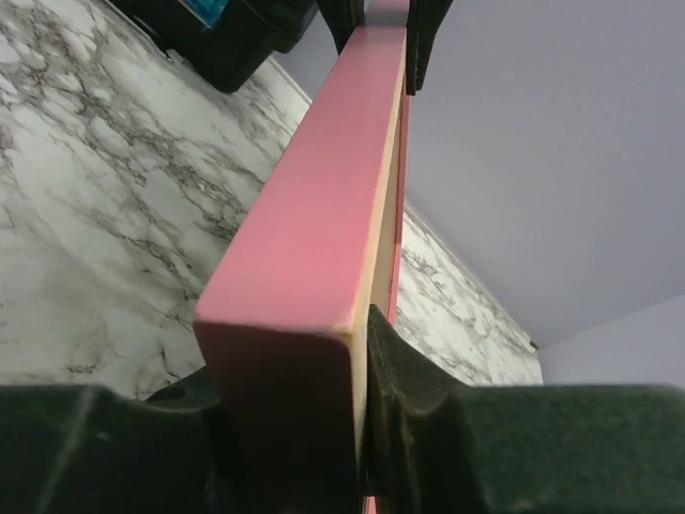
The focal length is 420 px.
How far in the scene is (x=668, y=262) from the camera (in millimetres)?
682

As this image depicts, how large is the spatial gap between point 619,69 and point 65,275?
0.653m

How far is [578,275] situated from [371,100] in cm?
74.6

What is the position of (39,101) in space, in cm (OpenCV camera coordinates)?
(-23.1, -11.9, 31.2)

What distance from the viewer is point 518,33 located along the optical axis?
542 millimetres

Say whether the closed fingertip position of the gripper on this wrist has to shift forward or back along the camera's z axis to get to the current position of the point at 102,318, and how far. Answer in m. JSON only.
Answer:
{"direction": "forward", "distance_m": 0.120}

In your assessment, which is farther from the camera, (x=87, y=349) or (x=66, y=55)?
(x=66, y=55)

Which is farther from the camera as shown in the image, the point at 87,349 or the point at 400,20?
the point at 87,349

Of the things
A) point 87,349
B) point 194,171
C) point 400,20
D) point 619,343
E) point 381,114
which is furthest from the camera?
point 619,343

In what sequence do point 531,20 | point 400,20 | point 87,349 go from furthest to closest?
point 531,20 > point 87,349 > point 400,20

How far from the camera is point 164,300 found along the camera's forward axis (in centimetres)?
30.7

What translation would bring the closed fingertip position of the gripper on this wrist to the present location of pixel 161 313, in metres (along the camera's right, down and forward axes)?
(-0.126, 0.019, 0.151)

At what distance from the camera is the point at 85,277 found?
0.274 metres

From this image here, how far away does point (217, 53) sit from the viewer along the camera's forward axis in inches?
17.35

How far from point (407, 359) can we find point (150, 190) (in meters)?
0.318

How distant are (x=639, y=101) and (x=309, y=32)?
461 millimetres

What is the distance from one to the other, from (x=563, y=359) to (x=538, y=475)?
0.883 meters

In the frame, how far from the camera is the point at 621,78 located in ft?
1.789

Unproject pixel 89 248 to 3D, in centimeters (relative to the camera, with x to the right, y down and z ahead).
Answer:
(-17.5, -0.7, 28.5)

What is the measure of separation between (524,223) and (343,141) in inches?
26.59

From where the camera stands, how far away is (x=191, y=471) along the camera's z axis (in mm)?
55

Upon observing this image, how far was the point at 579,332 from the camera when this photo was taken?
808 millimetres

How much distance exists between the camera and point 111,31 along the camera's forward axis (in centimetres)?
40.5

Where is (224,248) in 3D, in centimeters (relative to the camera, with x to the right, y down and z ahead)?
(-10.7, -0.9, 37.2)

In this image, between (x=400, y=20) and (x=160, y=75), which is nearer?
(x=400, y=20)

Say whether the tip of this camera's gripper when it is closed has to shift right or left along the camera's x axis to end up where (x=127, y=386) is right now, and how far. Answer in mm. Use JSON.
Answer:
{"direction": "left", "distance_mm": 130}

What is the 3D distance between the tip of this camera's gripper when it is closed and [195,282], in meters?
0.217
